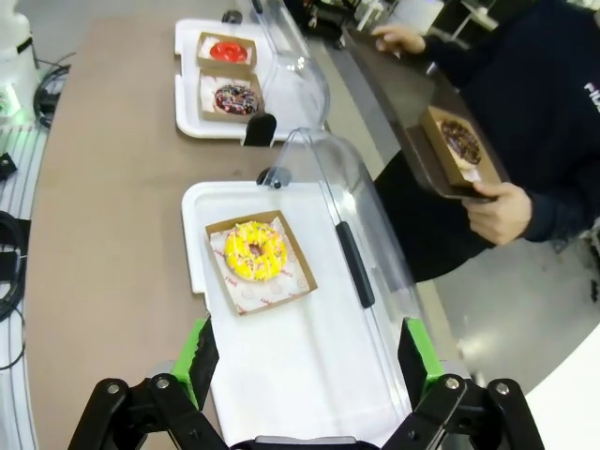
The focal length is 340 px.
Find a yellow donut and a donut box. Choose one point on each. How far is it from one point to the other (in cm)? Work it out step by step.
Yellow donut: at (255, 247), depth ≈ 50.9 cm
Donut box: at (250, 297), depth ≈ 47.9 cm
Gap in the image plane ≈ 7.0 cm
Depth gap = 50.9 - 47.9 = 3.0 cm
Straight-line distance = sqrt(gap in the image plane^2 + depth gap^2) = sqrt(7.0^2 + 3.0^2) = 7.6 cm
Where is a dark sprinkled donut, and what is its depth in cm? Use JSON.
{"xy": [238, 100], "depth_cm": 62.7}
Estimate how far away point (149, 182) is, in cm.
51.8
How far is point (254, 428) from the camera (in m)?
0.390
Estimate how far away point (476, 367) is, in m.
1.730
